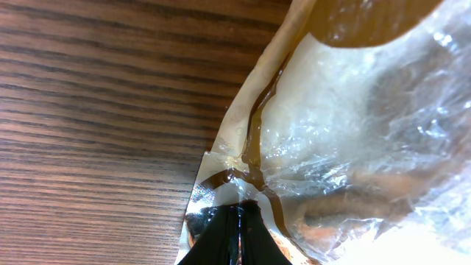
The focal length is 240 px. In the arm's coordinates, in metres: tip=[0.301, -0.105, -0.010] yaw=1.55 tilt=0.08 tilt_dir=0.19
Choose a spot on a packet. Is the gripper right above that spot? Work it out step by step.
Packet: pixel (341, 146)
Where the gripper would land: (233, 217)
Gap right in the picture ~ 0.035 m
Gap up in the picture ~ 0.034 m
Picture right, in the arm's axes = (cos(yaw), sin(yaw)) = (cos(1.55), sin(1.55)) = (0.021, 1.000)
Picture up, in the arm's axes = (-sin(yaw), cos(yaw)) = (-1.000, 0.021)
Move = gap right * picture right + gap up * picture up = 0.035 * (0.021, 1.000) + 0.034 * (-1.000, 0.021) = (-0.033, 0.036) m
Goal = tip + move = (0.301, -0.105) + (-0.033, 0.036) = (0.268, -0.069) m
Length of the move = sqrt((-0.033)**2 + 0.036**2) = 0.049 m
Lined up (within 0.02 m)? 0.049 >= 0.02, so no
